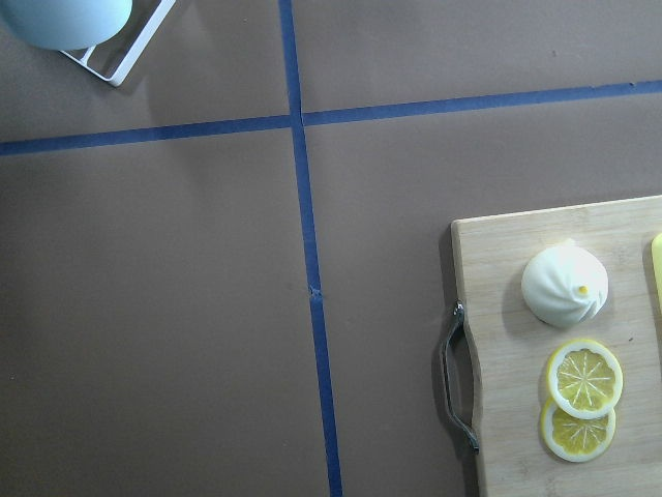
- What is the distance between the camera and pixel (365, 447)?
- 0.368 m
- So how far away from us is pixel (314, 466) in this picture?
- 0.366 m
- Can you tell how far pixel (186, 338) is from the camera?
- 0.361 m
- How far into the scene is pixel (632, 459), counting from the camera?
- 0.360 m
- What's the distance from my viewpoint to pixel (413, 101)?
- 0.367 m
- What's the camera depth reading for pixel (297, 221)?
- 0.364 m
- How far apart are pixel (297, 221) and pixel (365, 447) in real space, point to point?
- 0.181 m
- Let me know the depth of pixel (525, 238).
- 0.354 m
